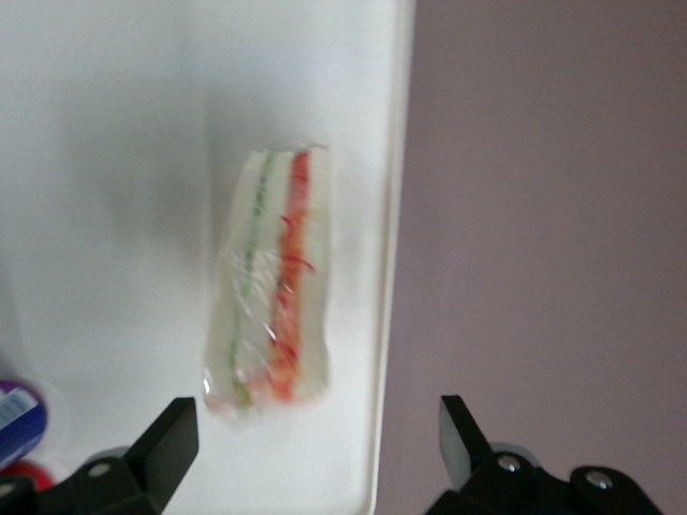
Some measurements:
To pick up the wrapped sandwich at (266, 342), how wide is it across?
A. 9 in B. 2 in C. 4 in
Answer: B
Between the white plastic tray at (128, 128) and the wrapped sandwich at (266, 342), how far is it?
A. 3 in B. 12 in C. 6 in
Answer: C
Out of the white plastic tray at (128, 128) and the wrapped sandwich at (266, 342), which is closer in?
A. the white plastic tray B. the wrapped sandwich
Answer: B
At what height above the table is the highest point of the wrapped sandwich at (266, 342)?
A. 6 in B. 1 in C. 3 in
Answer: C
